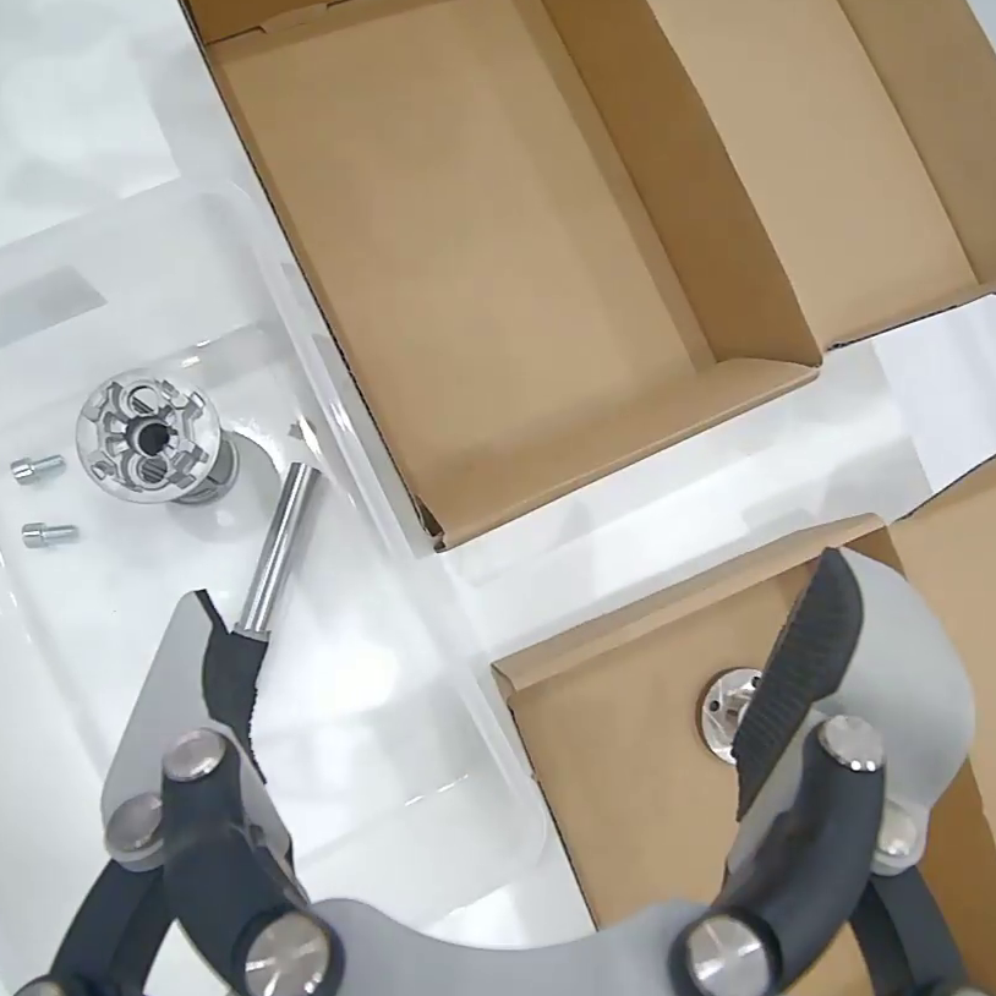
Does the hub located at (142,452) measure wider than 0.03 m across? (yes/no) Yes
Give me the range from the camera to the hub located at (142,452). Use m. No need to be exact. 0.26 m
Kindly provide the distance between the rod located at (282,548) and the hub located at (142,452). Use m. No need to be exact. 0.08 m
depth from camera for the rod located at (282,548)
Use m. No need to be exact. 0.31 m
